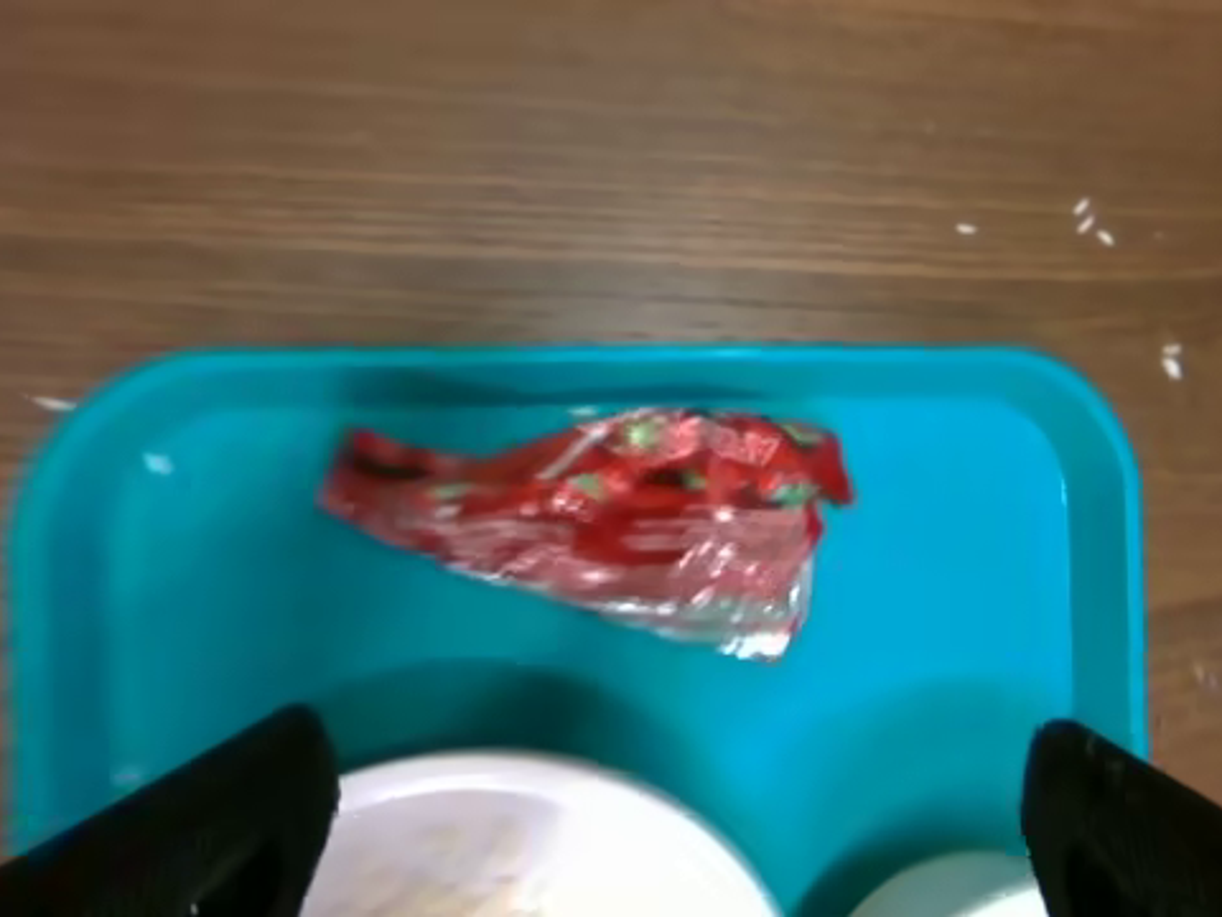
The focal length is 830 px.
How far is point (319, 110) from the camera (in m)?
0.220
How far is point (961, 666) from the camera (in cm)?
25.6
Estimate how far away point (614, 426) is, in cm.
20.8
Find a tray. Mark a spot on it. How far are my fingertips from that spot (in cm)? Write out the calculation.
Where the fingertips would meet: at (673, 753), depth ≈ 9.5 cm
Tray: at (207, 610), depth ≈ 21.1 cm
Forward = object depth - fingertip depth = 21.1 - 9.5 = 11.6 cm
Right of the fingertips ≈ -12.1 cm
Down from the fingertips ≈ 0.5 cm
Distance = √(forward² + right² + down²) = √(11.6² + (-12.1)² + 0.5²) = 16.8 cm
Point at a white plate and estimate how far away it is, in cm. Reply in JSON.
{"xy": [479, 836], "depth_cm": 22.0}
